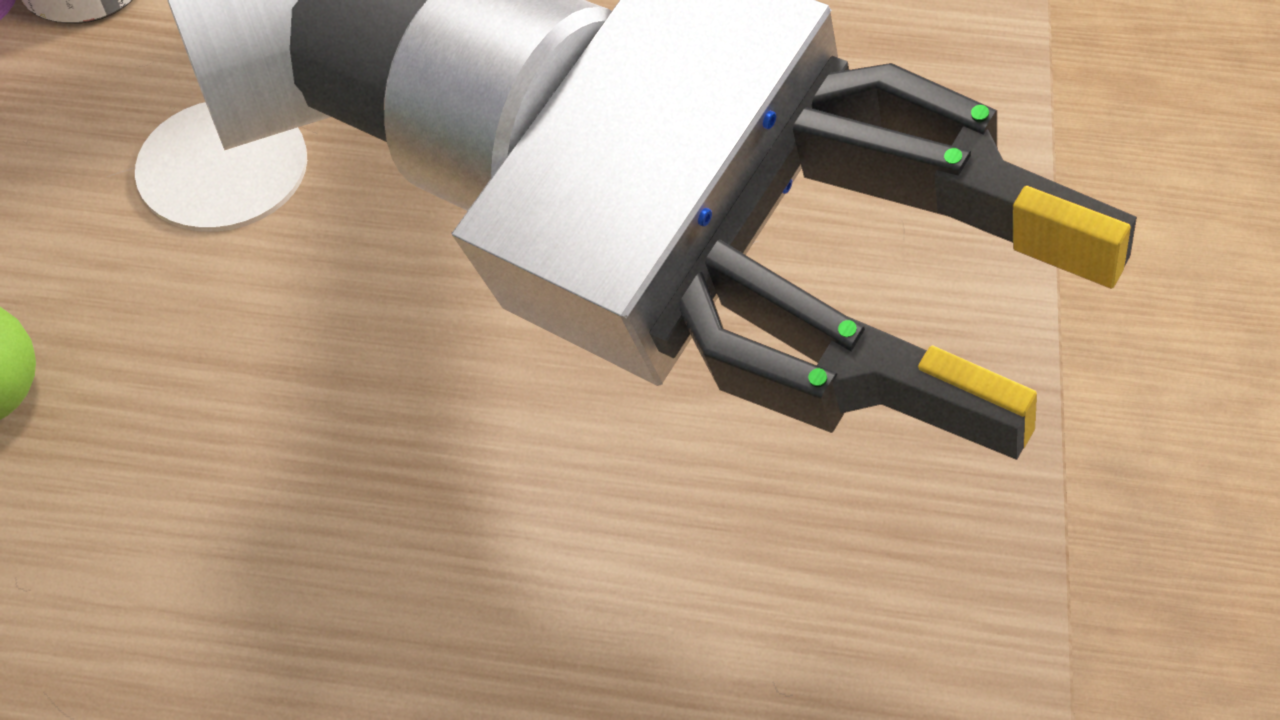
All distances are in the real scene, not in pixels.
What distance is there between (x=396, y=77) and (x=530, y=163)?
5.1 centimetres

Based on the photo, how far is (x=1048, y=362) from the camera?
674 mm

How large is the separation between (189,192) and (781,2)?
0.438 meters

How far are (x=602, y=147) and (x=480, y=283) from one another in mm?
329

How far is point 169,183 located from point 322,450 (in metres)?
0.187

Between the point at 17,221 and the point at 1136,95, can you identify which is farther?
the point at 1136,95

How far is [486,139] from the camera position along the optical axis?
381 mm

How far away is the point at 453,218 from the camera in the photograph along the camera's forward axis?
0.718 metres

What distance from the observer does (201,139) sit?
74.0 centimetres

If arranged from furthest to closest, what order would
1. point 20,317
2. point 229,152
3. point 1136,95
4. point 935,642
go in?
1. point 1136,95
2. point 229,152
3. point 20,317
4. point 935,642

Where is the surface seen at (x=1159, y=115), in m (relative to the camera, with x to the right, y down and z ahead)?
(0.670, -0.316, 1.760)

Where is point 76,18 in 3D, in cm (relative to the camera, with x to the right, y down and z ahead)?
(-32.4, -19.6, 78.4)

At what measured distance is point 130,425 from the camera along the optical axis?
64.9cm

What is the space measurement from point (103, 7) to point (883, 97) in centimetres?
56.9

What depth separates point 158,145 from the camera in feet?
2.420

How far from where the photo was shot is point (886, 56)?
78.6 cm

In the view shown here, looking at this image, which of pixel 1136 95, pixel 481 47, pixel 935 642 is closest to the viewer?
pixel 481 47

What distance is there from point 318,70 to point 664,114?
0.388ft

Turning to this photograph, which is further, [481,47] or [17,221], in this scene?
[17,221]

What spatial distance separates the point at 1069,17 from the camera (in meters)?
1.855

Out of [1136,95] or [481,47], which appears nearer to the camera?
[481,47]

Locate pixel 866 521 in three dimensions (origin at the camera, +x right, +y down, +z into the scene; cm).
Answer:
(10.4, 7.4, 62.6)

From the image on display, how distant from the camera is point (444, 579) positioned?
0.608m
